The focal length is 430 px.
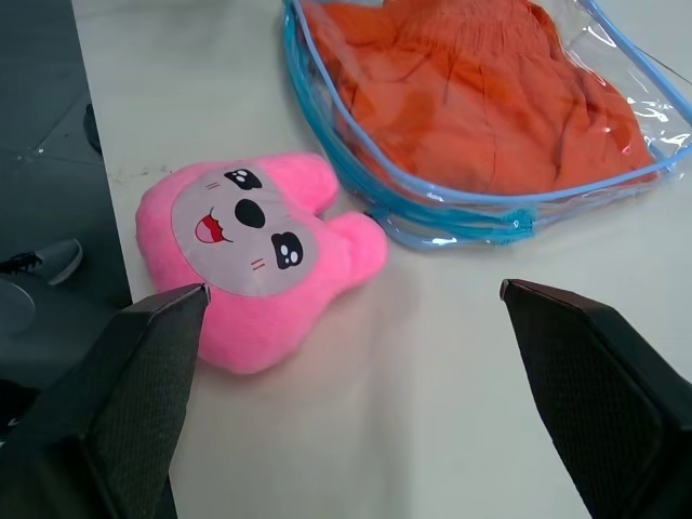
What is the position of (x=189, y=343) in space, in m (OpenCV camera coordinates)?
(-0.032, 0.018, 0.091)

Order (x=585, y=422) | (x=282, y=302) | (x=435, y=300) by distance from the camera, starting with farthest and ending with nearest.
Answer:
(x=435, y=300), (x=282, y=302), (x=585, y=422)

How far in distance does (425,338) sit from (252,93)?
0.596ft

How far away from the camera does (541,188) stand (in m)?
0.220

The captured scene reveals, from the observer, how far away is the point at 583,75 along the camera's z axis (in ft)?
0.870

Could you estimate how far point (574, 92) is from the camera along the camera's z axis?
25.6cm

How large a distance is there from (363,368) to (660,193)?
198 millimetres

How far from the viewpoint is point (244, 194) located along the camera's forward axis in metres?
0.159

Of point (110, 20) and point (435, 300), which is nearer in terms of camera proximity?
point (435, 300)

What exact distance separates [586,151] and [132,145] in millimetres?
256

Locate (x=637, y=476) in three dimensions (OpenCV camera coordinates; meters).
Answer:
(0.043, 0.031, 0.060)

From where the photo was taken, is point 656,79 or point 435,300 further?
point 656,79

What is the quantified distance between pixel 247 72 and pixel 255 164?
0.429 ft

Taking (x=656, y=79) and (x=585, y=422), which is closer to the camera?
(x=585, y=422)

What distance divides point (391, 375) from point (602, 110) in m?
0.201

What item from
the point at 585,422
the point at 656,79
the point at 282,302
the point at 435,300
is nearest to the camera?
the point at 585,422

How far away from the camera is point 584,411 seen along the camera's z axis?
0.072 m

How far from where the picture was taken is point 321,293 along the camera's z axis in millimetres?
157

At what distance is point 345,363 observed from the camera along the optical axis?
18.6cm

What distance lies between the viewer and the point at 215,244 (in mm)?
146

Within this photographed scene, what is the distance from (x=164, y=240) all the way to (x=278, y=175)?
0.055m

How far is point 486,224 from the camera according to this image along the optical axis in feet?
0.680

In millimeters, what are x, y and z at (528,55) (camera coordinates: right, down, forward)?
(121, -130, 271)
